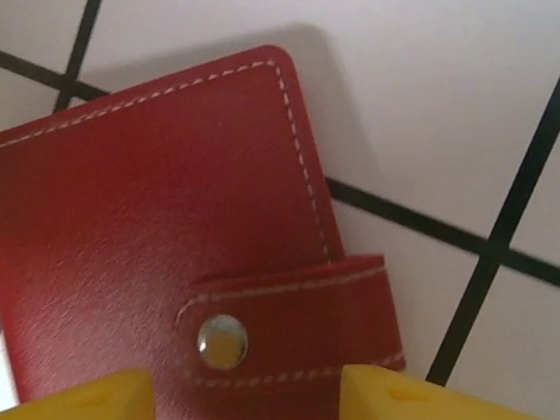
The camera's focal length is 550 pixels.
Prompt: What is the full left/right, up/down, forward/back move of the jaws toward the red card holder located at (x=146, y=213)? A rough figure will do. Use a full sentence.
Response: The arm brings its fingertips to the red card holder by translating the gripper 0.02 m left, 0.02 m up and 0.03 m forward.

